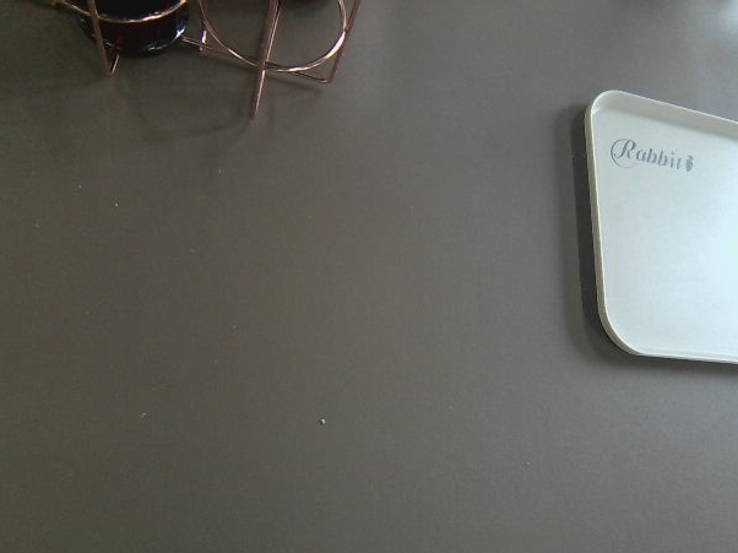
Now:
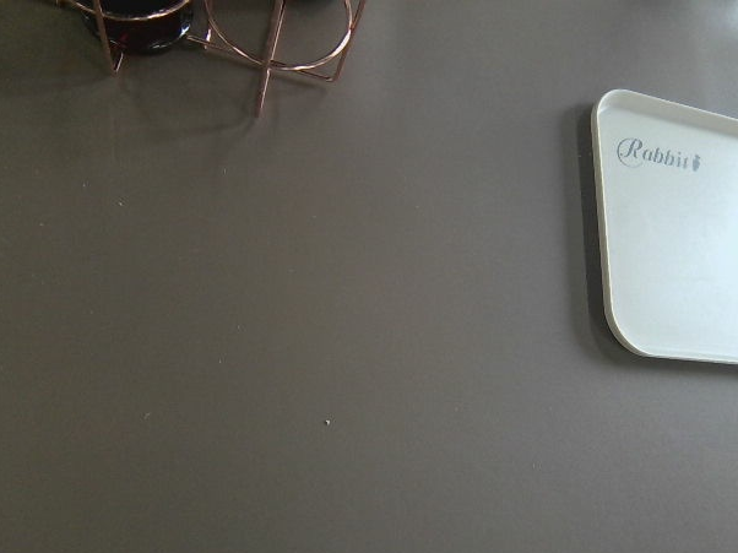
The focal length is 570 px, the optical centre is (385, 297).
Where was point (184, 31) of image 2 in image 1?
[179, 33]
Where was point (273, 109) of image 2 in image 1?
[269, 110]
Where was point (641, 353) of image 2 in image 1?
[634, 352]
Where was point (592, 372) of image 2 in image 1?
[586, 371]
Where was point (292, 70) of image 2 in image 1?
[287, 72]
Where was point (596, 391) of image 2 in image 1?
[590, 390]
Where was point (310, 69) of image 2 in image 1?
[305, 70]
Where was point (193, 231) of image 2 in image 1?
[188, 231]
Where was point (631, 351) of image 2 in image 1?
[625, 350]
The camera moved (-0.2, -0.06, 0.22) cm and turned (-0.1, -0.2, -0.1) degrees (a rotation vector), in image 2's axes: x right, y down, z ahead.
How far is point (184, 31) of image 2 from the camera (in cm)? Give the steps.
Match in image 1: (179, 33)
Lens distortion: small
Corrected for the turn = (179, 33) rotated by (0.1, 0.2, 0.1) degrees = (182, 32)
Disparity in x = 182 - 184 = -2 px, too small to triangulate
Estimated depth ~ 35.8 cm
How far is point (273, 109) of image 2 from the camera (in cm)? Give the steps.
Match in image 1: (269, 110)
Lens distortion: small
Corrected for the turn = (269, 110) rotated by (0.1, 0.2, 0.1) degrees = (271, 109)
Disparity in x = 271 - 273 = -2 px, too small to triangulate
Estimated depth ~ 38.1 cm
